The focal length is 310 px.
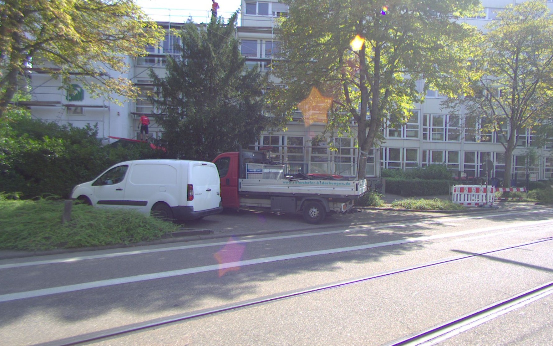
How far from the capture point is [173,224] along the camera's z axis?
732cm

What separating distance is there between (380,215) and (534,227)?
4.30 m

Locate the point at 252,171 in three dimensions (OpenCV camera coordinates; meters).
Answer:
(-0.78, -0.05, 10.19)

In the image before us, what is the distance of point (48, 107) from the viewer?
68.1ft

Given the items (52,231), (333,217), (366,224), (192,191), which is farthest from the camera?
(333,217)

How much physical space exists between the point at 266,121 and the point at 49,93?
50.3 feet

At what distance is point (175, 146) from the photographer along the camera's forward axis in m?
13.2

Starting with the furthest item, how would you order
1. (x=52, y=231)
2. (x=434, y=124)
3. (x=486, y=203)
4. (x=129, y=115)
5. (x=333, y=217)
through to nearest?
(x=434, y=124) → (x=129, y=115) → (x=486, y=203) → (x=333, y=217) → (x=52, y=231)

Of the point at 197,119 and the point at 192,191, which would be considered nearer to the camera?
the point at 192,191

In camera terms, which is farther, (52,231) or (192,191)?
(192,191)

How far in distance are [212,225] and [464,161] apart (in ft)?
109

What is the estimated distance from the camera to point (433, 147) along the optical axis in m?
32.7

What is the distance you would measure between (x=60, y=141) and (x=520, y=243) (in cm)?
1687

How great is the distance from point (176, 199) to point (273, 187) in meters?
3.05

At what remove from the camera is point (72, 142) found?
1514cm

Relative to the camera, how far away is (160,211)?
823 cm

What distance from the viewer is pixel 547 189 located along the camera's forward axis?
1790 cm

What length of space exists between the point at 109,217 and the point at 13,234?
63.7 inches

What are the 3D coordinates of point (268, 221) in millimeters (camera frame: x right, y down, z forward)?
(-234, 1395, 9159)

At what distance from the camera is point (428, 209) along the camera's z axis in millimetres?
12476

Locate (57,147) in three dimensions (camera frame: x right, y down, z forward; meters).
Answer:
(-8.28, -0.93, 11.93)

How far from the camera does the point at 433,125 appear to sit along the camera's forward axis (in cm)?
3277

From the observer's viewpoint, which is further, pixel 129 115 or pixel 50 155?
pixel 129 115
